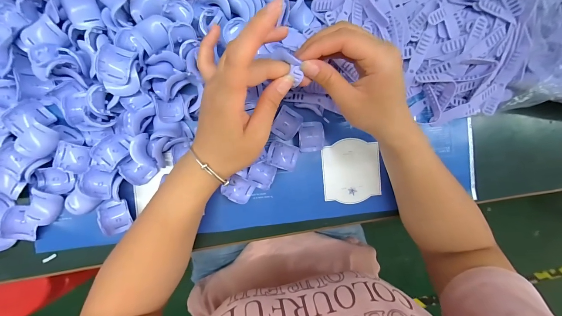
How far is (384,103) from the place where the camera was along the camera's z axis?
0.226 meters

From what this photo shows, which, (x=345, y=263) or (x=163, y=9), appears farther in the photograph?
(x=345, y=263)

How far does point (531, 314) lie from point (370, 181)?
187 mm

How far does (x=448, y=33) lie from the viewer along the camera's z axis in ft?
0.997

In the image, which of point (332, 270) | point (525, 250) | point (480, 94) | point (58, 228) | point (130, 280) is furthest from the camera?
point (525, 250)

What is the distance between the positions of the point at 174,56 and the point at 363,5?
0.761 feet

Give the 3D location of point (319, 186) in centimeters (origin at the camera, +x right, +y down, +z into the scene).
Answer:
(5.1, 3.7, 33.2)

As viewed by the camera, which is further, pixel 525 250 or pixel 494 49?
pixel 525 250

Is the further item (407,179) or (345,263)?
(345,263)

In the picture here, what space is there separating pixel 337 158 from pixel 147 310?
0.890ft

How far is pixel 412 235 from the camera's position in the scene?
33.9cm

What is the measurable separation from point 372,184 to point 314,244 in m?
0.148

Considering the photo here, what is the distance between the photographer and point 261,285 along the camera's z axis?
1.214 feet

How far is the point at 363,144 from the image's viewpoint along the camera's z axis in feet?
1.089

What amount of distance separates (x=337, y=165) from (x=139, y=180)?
0.786ft

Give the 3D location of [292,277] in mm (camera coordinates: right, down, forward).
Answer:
(17, 175, 372)

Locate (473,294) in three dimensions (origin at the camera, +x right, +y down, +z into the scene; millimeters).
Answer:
(188, 133, 250)

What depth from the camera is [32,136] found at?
263 millimetres

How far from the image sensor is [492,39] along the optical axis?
0.294 metres

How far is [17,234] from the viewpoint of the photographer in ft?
0.918

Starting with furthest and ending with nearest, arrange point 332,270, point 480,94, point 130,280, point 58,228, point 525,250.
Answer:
point 525,250 > point 332,270 > point 480,94 > point 58,228 > point 130,280

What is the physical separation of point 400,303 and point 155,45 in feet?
1.162

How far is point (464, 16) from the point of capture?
30.2 cm
